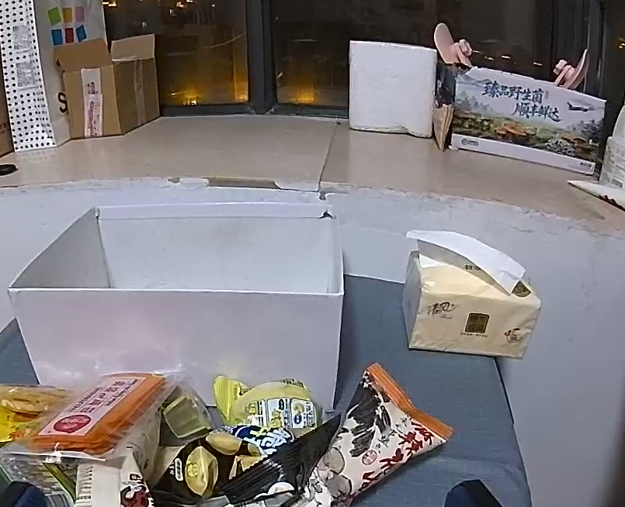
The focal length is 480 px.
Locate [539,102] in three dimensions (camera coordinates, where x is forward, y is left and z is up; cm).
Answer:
(76.6, -41.2, 28.6)

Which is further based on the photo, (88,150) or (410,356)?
(88,150)

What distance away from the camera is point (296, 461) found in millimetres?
251

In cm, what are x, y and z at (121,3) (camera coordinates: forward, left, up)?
(99.6, 42.9, 64.1)

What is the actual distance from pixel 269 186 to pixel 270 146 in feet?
0.631

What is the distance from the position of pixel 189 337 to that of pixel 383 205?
1.017 ft

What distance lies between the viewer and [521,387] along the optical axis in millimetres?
659

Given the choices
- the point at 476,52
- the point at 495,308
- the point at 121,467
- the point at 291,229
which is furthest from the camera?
the point at 476,52

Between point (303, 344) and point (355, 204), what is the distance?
0.261m

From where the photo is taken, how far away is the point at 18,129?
83.2 cm

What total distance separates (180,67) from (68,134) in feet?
1.060

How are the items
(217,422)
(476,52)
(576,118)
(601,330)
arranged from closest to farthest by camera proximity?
1. (217,422)
2. (601,330)
3. (576,118)
4. (476,52)

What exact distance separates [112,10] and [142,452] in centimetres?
111.2

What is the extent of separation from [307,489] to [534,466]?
2.165 feet

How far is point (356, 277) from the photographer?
61.9 cm

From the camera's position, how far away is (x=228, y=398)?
35.2 centimetres

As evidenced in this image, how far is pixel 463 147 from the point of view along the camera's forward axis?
0.822 meters

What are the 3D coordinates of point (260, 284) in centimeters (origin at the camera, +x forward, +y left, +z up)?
(56.3, 6.1, -3.7)

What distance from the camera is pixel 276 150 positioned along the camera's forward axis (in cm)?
73.3

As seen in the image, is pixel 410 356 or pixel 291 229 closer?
pixel 410 356

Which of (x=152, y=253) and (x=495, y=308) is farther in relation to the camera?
(x=152, y=253)

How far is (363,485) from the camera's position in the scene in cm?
27.4

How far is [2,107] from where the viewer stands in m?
0.801
